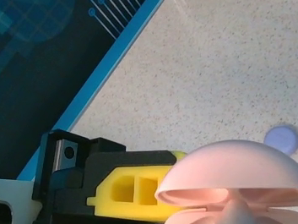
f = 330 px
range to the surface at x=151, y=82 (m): 0.69
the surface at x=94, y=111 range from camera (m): 0.74
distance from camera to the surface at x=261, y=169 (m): 0.09
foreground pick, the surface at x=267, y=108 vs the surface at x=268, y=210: surface at x=268, y=210
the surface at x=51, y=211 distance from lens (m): 0.14
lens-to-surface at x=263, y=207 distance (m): 0.10
